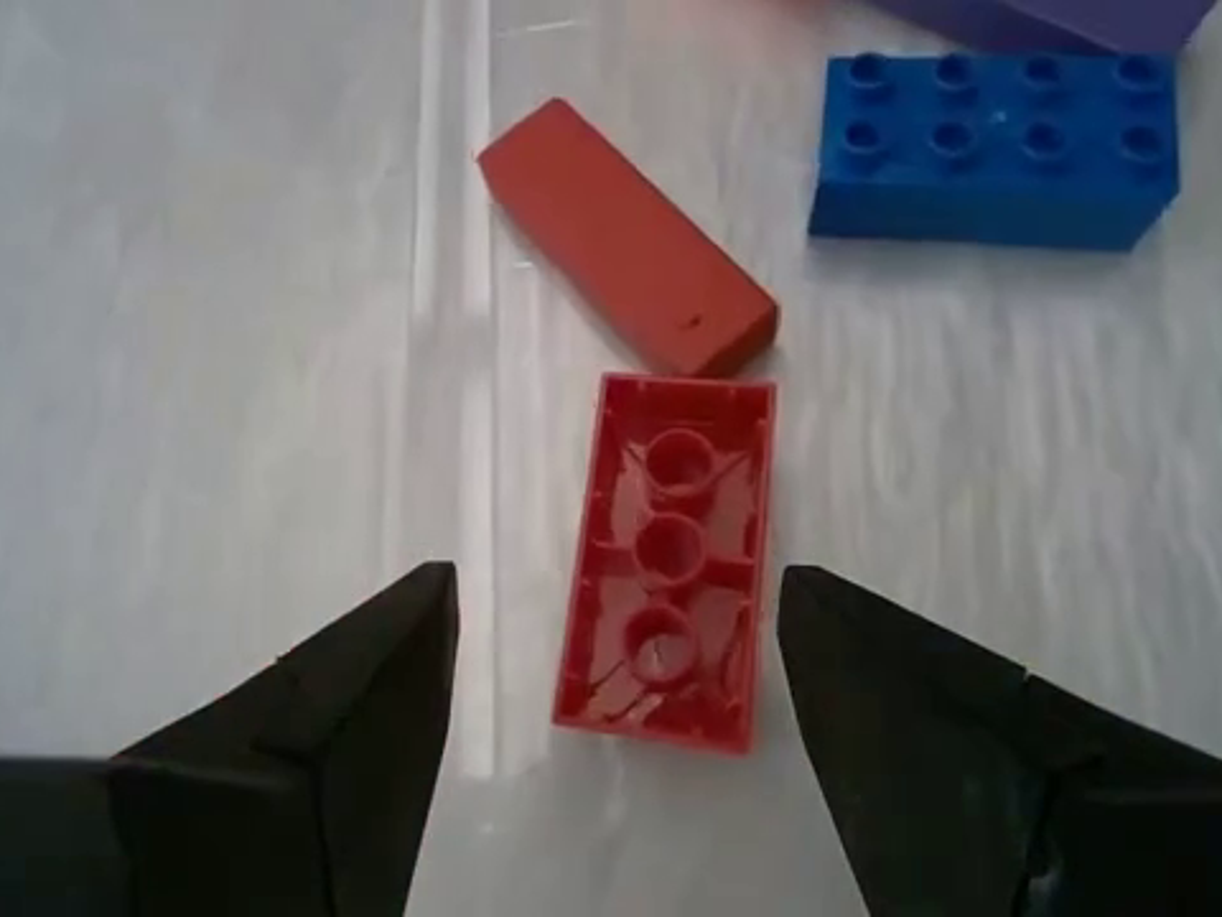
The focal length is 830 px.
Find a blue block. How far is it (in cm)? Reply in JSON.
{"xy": [994, 146], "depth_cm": 15.8}
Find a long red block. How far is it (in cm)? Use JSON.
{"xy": [668, 561], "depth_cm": 14.5}
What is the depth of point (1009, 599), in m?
0.151
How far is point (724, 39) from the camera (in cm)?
20.5
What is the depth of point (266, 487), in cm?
18.8
